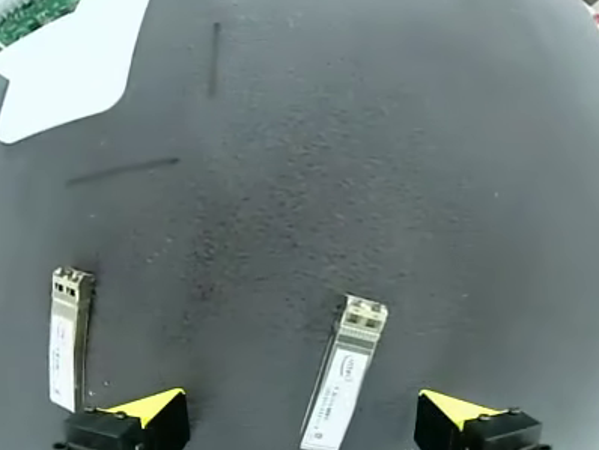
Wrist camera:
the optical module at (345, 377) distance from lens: 9cm
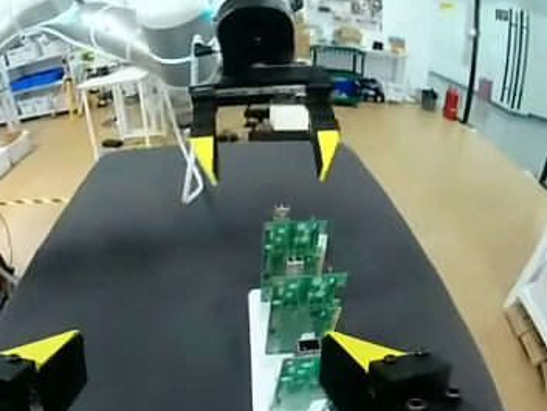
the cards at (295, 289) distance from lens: 27cm
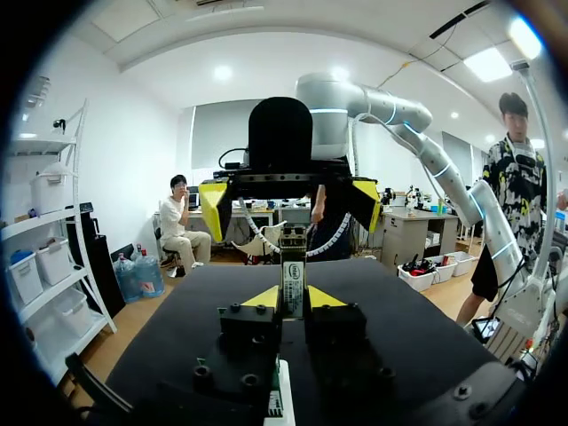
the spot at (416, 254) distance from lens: 162cm
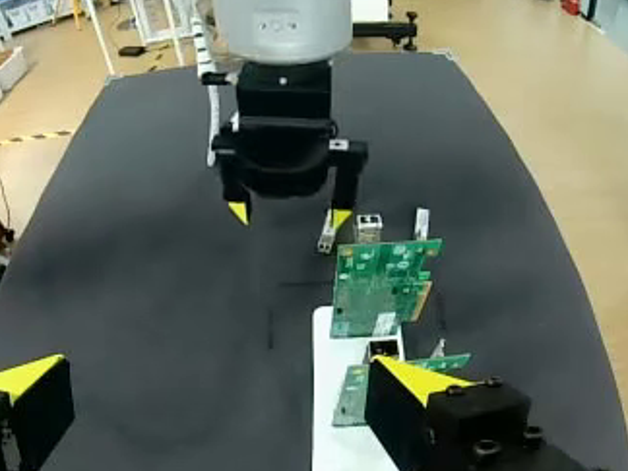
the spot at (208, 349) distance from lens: 35cm
